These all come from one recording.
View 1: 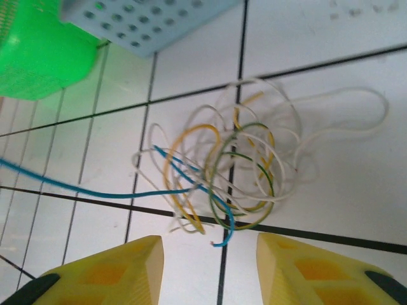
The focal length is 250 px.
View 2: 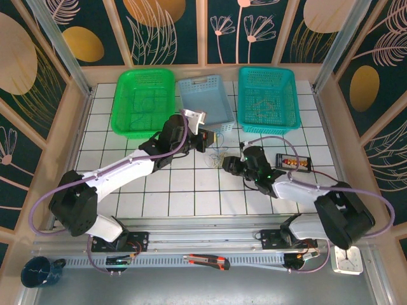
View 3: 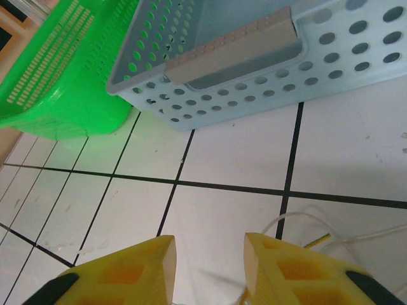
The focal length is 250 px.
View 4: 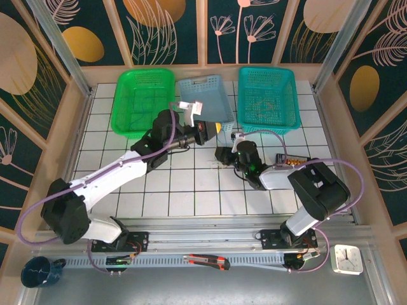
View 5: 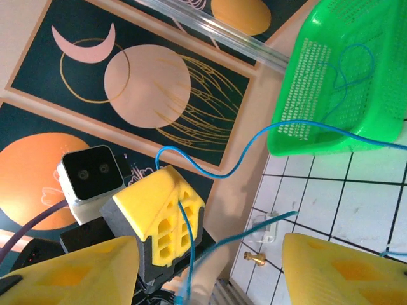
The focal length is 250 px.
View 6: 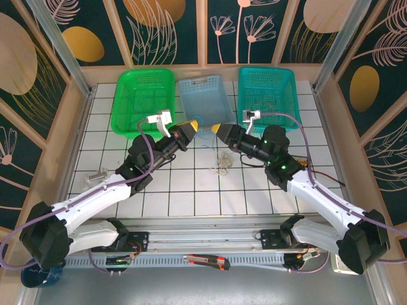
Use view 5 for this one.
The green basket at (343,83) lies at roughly 52.9 centimetres from the camera.
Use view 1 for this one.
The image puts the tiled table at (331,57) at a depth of 14.9 centimetres.
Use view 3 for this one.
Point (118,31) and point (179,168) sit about 17.1 centimetres from each other.
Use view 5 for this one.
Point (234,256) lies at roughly 77.9 centimetres from the camera.
